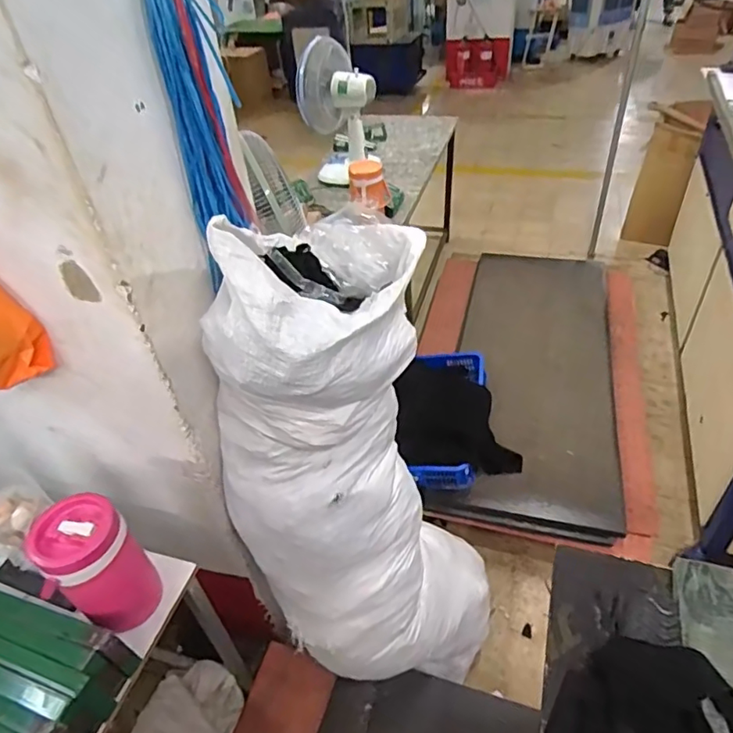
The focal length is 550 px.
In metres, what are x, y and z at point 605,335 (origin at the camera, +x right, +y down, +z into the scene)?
(1.021, -0.132, 2.347)

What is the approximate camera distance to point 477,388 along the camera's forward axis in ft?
6.464

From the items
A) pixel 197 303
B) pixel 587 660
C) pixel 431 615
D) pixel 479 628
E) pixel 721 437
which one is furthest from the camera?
pixel 721 437

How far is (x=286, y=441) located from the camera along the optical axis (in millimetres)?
1025

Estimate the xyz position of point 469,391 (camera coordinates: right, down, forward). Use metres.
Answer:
(0.365, 0.090, 1.949)

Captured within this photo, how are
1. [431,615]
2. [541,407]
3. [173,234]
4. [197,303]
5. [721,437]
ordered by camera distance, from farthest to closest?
[541,407], [721,437], [431,615], [197,303], [173,234]

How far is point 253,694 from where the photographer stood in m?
1.493

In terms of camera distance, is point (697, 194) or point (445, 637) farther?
point (697, 194)

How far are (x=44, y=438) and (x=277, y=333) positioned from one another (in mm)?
744

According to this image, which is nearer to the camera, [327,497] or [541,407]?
[327,497]

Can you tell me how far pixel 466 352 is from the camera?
226.6 cm

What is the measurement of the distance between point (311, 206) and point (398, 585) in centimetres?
146.7

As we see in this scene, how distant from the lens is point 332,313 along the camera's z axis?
2.843ft

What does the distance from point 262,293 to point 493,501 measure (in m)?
1.335

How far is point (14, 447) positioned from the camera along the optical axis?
1.210 meters

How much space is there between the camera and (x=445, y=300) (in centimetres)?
282.1

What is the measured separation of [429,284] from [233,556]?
1.931 meters

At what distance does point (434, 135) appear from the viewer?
8.802 feet

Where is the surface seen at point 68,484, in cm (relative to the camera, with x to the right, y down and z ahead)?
(-67.1, 26.5, 123.4)

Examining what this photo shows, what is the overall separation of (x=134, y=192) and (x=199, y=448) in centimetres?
52.4

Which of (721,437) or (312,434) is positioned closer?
(312,434)

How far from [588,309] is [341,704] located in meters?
1.876

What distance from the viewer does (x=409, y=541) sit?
1.230 meters
